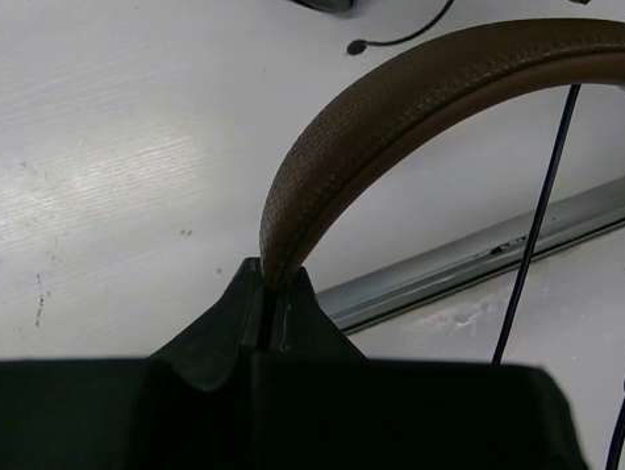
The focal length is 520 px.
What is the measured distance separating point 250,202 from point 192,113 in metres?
0.08

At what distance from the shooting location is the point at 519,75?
4.06 inches

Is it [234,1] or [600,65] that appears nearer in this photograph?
[600,65]

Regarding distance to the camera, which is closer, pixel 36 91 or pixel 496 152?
pixel 36 91

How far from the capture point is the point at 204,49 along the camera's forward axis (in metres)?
0.40

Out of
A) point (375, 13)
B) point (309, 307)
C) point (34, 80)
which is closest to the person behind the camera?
point (309, 307)

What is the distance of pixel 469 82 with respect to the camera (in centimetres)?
10.3

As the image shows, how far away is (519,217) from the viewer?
0.47 metres

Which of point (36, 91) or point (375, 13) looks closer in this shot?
point (36, 91)

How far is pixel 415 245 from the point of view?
1.481 feet

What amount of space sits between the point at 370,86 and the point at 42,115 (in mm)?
351

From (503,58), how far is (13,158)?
38.4 centimetres

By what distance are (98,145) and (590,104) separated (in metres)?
0.43

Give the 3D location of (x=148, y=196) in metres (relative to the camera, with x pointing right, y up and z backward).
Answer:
(-0.130, 0.030, -0.403)

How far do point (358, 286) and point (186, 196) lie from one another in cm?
16.2

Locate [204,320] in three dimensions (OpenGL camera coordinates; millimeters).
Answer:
(-20, -16, -98)

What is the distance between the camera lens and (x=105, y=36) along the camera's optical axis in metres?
0.39

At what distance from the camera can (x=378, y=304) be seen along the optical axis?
45.0cm

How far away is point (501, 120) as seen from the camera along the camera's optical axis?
457 mm

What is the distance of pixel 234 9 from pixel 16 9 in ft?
0.54

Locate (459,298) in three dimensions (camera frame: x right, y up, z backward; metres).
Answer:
(0.129, -0.055, -0.458)

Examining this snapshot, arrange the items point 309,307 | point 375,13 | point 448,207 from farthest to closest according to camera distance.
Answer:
point 448,207 > point 375,13 > point 309,307

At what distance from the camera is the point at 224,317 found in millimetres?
99
